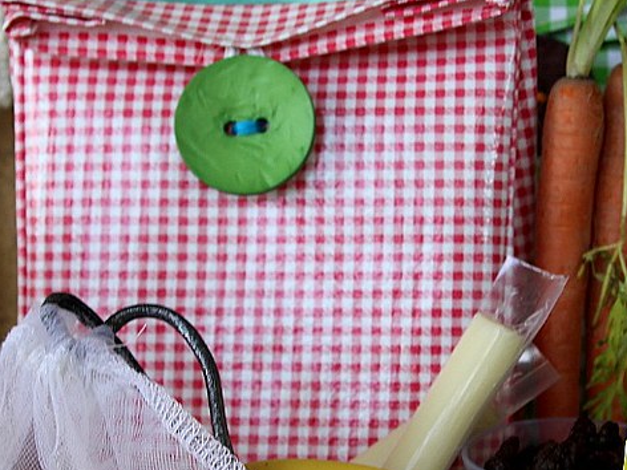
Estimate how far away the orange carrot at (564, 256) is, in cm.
90.1
